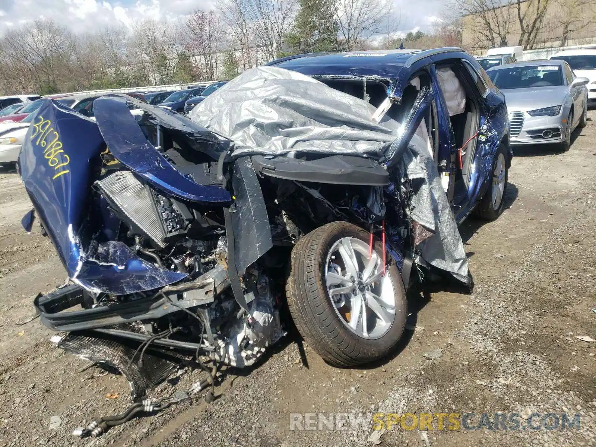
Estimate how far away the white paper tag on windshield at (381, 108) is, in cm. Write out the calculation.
Edges: (390, 97), (373, 120)
Actual size ≈ 19.9 cm
Size in pixels = sqrt((390 - 373)^2 + (120 - 97)^2) = 29 px
Focal length ≈ 450 px
Distance from the camera = focal length * actual size / size in pixels = 450 * 19.9 / 29 = 308.8 cm
